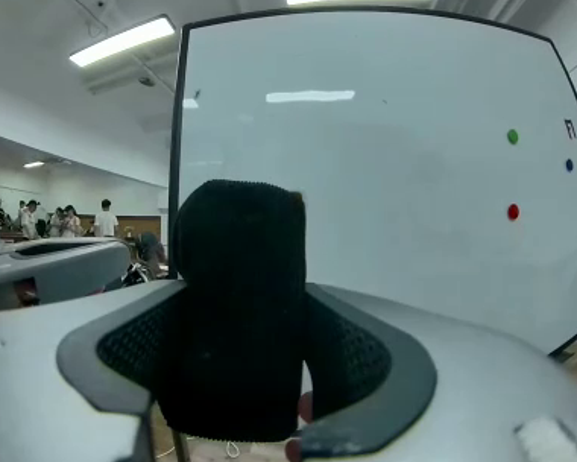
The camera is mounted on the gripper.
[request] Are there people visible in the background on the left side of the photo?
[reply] Yes, there are.
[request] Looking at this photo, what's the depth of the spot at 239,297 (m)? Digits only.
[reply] 0.096
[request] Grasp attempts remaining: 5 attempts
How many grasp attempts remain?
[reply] There are 5 grasp attempts remaining.
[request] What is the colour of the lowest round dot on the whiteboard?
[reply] Red
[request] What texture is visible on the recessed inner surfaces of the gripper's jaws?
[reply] A mesh-like, dotted texture
